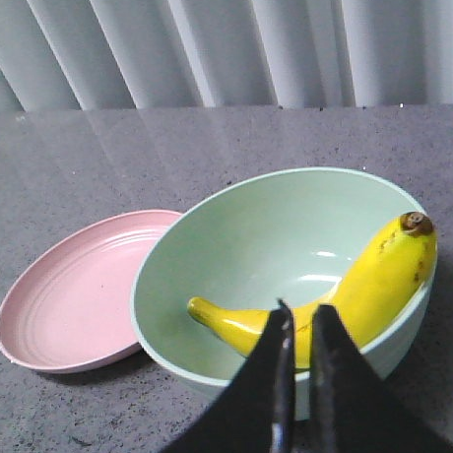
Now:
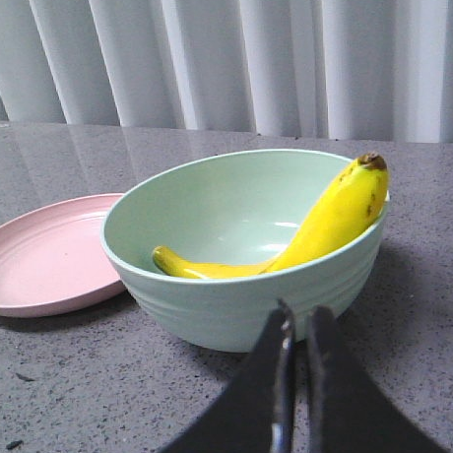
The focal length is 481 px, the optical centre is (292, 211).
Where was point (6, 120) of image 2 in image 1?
[21, 111]
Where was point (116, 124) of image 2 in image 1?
[131, 106]
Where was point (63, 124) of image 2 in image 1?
[79, 111]
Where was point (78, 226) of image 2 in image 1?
[110, 248]
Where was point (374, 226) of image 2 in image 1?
[424, 291]
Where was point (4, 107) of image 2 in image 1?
[16, 97]
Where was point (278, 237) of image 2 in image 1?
[314, 261]
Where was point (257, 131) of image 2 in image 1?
[278, 103]
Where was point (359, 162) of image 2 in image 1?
[402, 226]
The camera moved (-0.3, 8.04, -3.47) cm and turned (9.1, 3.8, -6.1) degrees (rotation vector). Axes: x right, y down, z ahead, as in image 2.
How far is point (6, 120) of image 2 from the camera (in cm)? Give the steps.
Same point in image 1: (21, 111)
Lens distortion: small
Without the rotation = (21, 111) rotated by (-9.1, -3.8, 6.1) degrees = (-7, 156)
Disparity in y = 156 − 120 = 36 px
Pixels from centre = 156 − 211 = -55 px
Depth = (focal length × move down − pixels from centre × move ahead) ÷ disparity = (481 × 8.04 − (-55) × (-3.47)) ÷ 36 = (3867.24 − 190.85) ÷ 36 = 3676.39 ÷ 36 = 102.1 cm
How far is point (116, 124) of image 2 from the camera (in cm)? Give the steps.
Same point in image 1: (131, 106)
Lens distortion: small
Without the rotation = (131, 106) rotated by (-9.1, -3.8, 6.1) degrees = (107, 164)
Disparity in y = 164 − 124 = 40 px
Pixels from centre = 164 − 211 = -47 px
Depth = (focal length × move down − pixels from centre × move ahead) ÷ disparity = (481 × 8.04 − (-47) × (-3.47)) ÷ 40 = (3867.24 − 163.09) ÷ 40 = 3704.15 ÷ 40 = 92.6 cm
